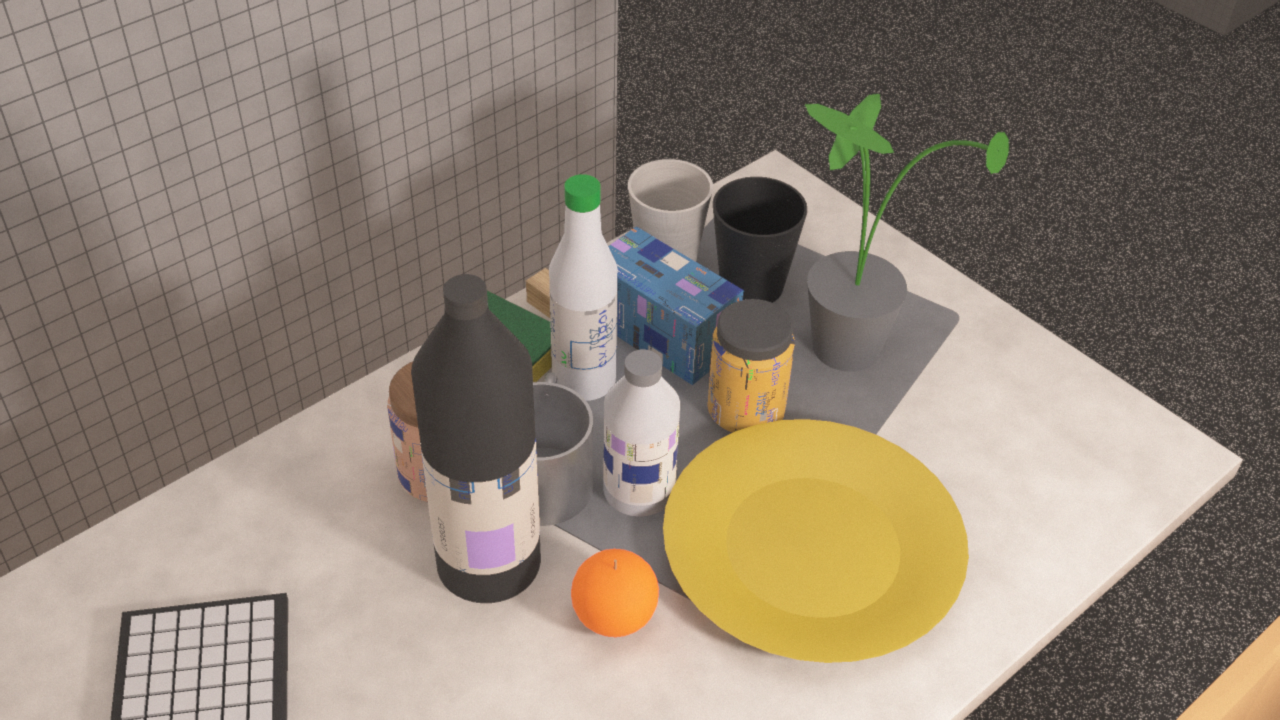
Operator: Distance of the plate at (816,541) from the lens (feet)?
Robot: 4.0 feet
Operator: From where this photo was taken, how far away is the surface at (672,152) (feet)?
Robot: 9.7 feet
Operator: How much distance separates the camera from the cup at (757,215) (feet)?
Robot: 4.7 feet
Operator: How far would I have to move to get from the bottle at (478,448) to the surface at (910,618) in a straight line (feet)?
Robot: 1.3 feet
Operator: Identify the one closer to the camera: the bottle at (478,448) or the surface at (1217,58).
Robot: the bottle at (478,448)
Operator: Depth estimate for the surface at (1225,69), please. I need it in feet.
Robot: 10.5 feet
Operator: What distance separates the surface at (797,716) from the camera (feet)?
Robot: 3.7 feet
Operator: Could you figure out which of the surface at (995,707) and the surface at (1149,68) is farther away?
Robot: the surface at (1149,68)
